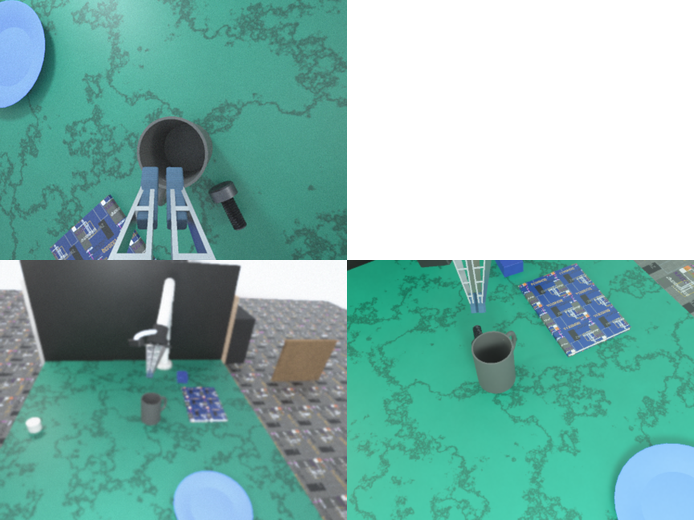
From the viewpoint of this photo, the plate seen at [5, 54] is 415 millimetres away.
From the viewpoint of this photo, the mug seen at [174, 150] is 321 millimetres away.
From the viewpoint of this photo, the bolt seen at [228, 203] is 277 millimetres away.
From the viewpoint of this photo, the spot at [312, 259] is 277 millimetres away.
From the viewpoint of this photo, the spot at [150, 7] is 342 millimetres away.
From the viewpoint of this photo, the spot at [180, 59] is 327 millimetres away.
The camera sees the spot at [87, 213] at a depth of 360 millimetres.
